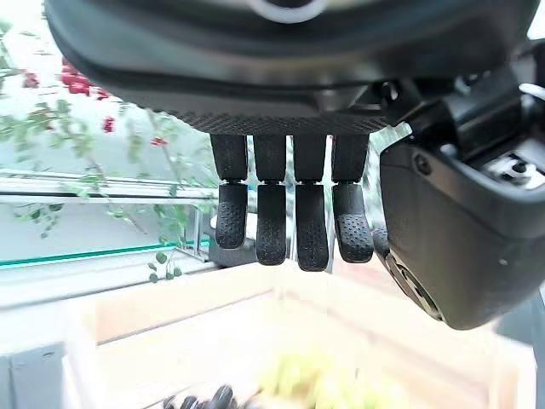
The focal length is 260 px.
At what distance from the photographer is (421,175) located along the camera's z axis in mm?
74

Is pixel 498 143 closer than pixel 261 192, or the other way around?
pixel 498 143

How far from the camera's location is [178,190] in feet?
2.276

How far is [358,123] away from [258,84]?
37 millimetres

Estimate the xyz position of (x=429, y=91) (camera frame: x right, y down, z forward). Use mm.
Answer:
(33, -28, 60)

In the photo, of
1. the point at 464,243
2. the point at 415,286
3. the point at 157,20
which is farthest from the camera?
the point at 415,286

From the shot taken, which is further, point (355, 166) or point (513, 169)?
point (355, 166)

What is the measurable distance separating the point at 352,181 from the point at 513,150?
0.079m

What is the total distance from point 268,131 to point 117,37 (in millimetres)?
49

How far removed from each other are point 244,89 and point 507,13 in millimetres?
49

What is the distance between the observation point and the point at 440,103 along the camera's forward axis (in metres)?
0.061

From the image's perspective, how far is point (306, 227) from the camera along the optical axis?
5.27 inches

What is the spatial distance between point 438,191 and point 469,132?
0.016 meters

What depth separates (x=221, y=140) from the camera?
0.404 feet

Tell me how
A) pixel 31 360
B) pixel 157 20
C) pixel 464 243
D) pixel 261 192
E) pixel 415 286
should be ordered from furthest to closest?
pixel 31 360 → pixel 261 192 → pixel 415 286 → pixel 464 243 → pixel 157 20

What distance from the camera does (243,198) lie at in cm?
13.9

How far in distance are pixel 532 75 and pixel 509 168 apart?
56 mm

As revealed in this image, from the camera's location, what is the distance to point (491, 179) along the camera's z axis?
6.1 cm

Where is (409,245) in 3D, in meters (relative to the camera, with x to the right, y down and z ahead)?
(0.043, 0.011, 0.091)

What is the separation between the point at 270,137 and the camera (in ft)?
0.367

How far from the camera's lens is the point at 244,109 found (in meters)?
0.063

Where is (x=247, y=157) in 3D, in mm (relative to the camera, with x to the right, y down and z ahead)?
(-21, -31, 144)
